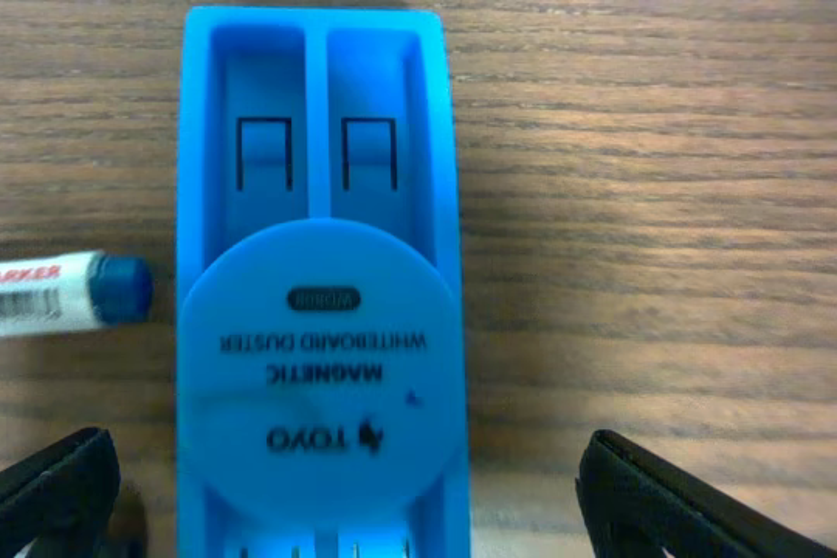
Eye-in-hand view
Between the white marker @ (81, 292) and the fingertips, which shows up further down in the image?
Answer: the fingertips
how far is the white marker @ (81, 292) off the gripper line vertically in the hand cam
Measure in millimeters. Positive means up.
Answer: 28
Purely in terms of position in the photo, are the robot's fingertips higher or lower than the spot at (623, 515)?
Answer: higher
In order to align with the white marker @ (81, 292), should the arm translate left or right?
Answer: left
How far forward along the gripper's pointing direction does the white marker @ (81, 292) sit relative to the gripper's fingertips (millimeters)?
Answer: 15
